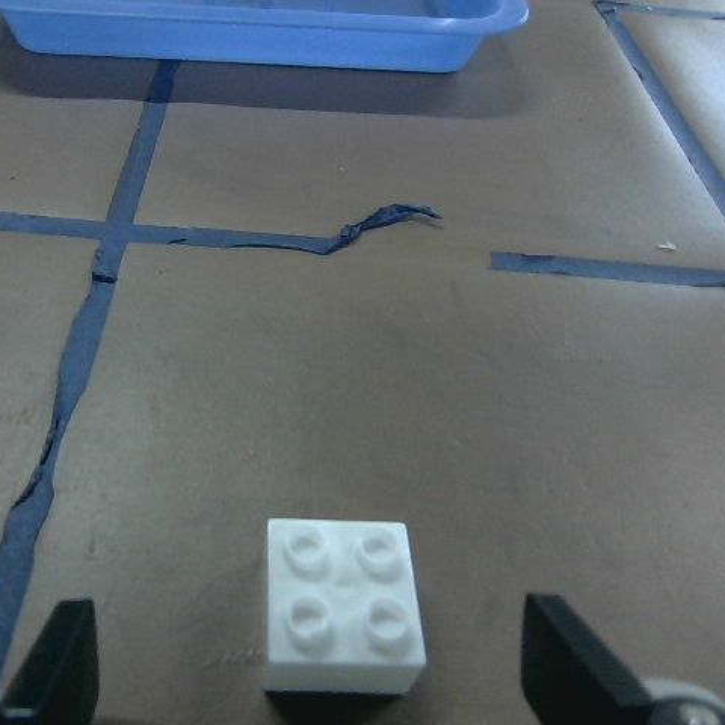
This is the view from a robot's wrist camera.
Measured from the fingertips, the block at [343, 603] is 18 millimetres away.
